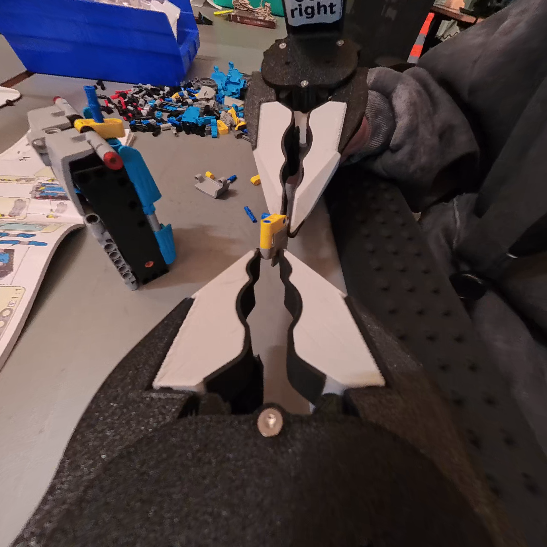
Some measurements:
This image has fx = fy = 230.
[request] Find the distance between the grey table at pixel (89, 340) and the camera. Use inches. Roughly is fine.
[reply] 7 inches
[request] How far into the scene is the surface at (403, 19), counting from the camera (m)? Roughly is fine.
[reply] 0.94 metres
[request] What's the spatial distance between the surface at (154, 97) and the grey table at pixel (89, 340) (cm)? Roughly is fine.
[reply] 43 centimetres
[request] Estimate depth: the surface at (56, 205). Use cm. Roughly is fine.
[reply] 23 centimetres
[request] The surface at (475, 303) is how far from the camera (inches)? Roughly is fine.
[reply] 9 inches
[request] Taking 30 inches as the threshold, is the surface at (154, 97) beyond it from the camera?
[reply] nope
